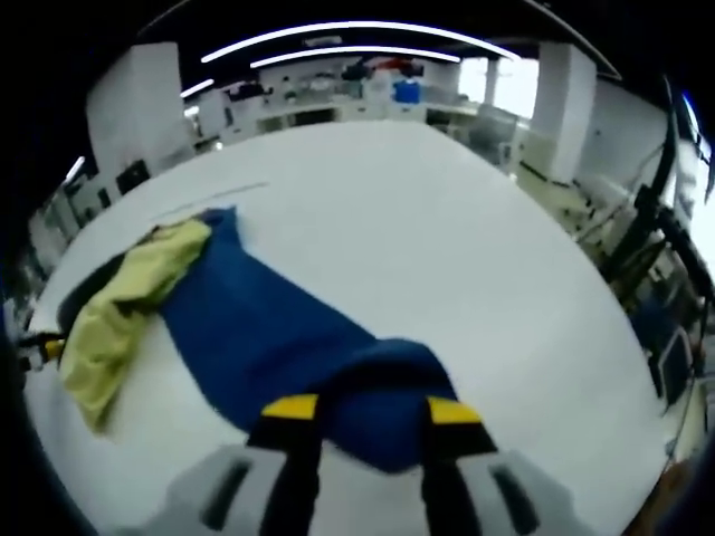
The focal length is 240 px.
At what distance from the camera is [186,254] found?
198mm

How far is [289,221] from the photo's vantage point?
0.258 m

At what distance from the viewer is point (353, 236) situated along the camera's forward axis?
0.765 feet

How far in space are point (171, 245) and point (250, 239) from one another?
0.101 m

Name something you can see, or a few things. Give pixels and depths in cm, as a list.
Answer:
- blue sleeve [268,335]: 15.0 cm

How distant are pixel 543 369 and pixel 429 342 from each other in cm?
9.4

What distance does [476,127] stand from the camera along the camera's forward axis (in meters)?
1.720

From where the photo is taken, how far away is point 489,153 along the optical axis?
1609 mm

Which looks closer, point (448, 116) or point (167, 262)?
point (167, 262)

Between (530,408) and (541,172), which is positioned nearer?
(530,408)

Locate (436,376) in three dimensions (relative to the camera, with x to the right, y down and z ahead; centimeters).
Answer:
(3.9, 4.8, 12.0)

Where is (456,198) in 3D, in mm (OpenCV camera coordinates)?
(124, -127, 290)

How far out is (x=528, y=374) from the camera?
0.130 meters

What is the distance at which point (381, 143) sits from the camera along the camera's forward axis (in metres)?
0.486

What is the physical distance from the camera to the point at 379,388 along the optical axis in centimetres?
12.1

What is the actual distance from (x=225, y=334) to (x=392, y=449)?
0.138 m

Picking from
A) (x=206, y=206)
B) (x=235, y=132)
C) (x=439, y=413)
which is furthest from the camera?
(x=235, y=132)

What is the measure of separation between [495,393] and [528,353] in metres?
0.046
